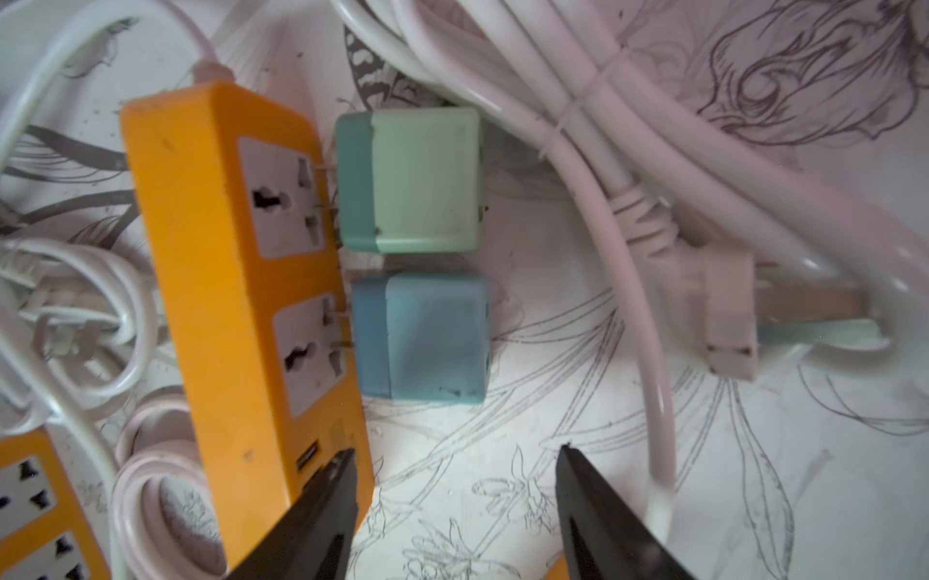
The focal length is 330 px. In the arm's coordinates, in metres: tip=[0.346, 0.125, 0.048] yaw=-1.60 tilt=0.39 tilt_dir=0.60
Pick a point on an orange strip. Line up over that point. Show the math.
Orange strip: at (216, 261)
Going straight down, the gripper lands at: (481, 400)
Offset right in the picture: about -0.067 m
Offset up in the picture: about 0.056 m
Picture right, in the arm's axes = (cos(yaw), sin(yaw)) = (cos(-1.60), sin(-1.60)) = (-0.029, -1.000)
Picture up, in the arm's axes = (-sin(yaw), cos(yaw)) = (1.000, -0.029)
Move = offset right * picture right + offset up * picture up = -0.067 * (-0.029, -1.000) + 0.056 * (1.000, -0.029) = (0.058, 0.065) m
Goal = tip + move = (0.346, 0.125) + (0.058, 0.065) = (0.404, 0.190) m
Length of the move = sqrt(0.058^2 + 0.065^2) = 0.087 m
Lined up before moving (within 0.02 m)? 0.087 >= 0.02, so no
